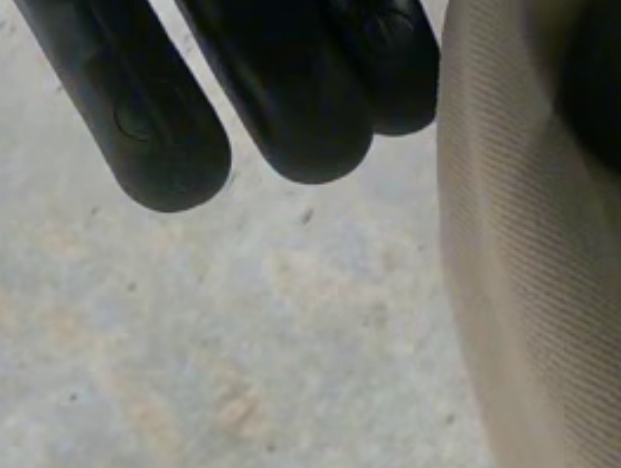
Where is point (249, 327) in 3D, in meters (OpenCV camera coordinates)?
(-0.041, 0.064, 0.654)

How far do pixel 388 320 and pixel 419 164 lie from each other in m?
0.112

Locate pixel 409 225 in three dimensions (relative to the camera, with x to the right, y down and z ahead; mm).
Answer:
(70, -6, 648)

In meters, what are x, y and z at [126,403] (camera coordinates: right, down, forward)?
(-0.124, 0.115, 0.659)

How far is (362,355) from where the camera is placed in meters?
0.642

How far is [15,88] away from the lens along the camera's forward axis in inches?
27.29

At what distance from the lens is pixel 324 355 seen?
0.646 metres

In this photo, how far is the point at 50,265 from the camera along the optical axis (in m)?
0.676

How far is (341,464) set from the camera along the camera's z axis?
63.6cm

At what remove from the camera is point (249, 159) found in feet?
2.195

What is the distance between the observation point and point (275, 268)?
0.657 meters

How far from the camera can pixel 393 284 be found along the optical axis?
0.645 metres

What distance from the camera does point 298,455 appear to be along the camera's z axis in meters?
0.640
